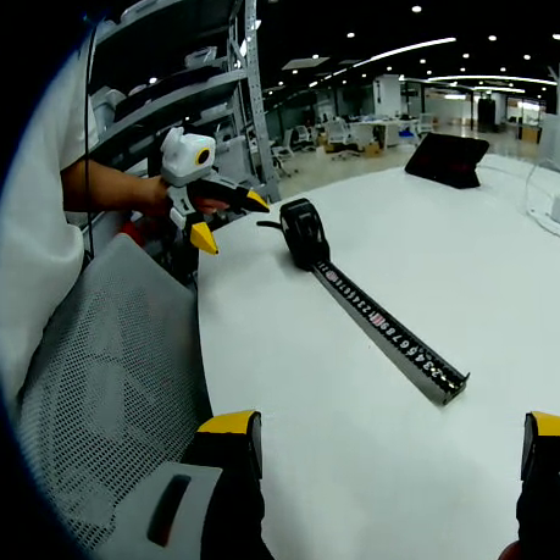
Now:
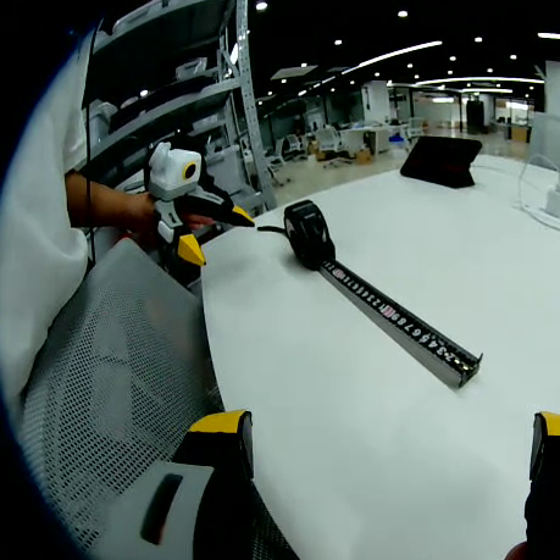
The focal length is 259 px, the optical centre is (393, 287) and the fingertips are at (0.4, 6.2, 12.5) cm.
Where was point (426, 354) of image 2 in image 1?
[412, 368]
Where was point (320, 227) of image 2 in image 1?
[314, 227]
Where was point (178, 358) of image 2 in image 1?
[172, 356]
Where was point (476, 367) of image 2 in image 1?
[462, 386]
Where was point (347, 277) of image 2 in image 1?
[339, 280]
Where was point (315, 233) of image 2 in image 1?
[309, 233]
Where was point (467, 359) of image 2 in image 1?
[453, 376]
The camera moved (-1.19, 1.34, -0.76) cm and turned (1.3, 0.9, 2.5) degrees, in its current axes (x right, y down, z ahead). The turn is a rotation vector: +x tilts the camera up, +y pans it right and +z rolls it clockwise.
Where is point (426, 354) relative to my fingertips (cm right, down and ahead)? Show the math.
Match in image 1: (412, 368)
Lens distortion: small
Corrected for the turn = (412, 368) rotated by (-1.3, -0.9, -2.5) degrees = (412, 374)
Parallax in y = 374 − 354 = 20 px
Pixels from centre = 374 − 287 = 87 px
Depth = (focal length × move down − pixels from centre × move ahead) ÷ parallax = (259 × 1.34 − 87 × (-0.76)) ÷ 20 = (347.06 − (-66.12)) ÷ 20 = 413.18 ÷ 20 = 20.7 cm
Right of the camera ≈ 2.7 cm
Down from the camera ≈ 5.5 cm
Offset = (right, down, depth) − fingertips = (2.7, 5.5, 20.7) − (0.4, 6.2, 12.5) = (2.3, -0.7, 8.2) cm
Between the fingers? no
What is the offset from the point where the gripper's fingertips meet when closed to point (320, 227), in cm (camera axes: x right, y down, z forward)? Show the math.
Match in image 1: (314, 227)
Lens distortion: small
Corrected for the turn = (314, 227) rotated by (-1.3, -0.9, -2.5) degrees = (308, 236)
Parallax in x = 308 − 320 = -12 px
Pixels from centre = 308 − 393 = -85 px
Depth = (focal length × move right − pixels from centre × move ahead) ÷ parallax = (259 × (-1.19) − (-85) × (-0.76)) ÷ (-12) = (-308.21 − 64.6) ÷ (-12) = -372.81 ÷ (-12) = 31.1 cm
Right of the camera ≈ -9.2 cm
Down from the camera ≈ -7.6 cm
Offset = (right, down, depth) − fingertips = (-9.2, -7.6, 31.1) − (0.4, 6.2, 12.5) = (-9.6, -13.8, 18.6) cm
Between the fingers? no
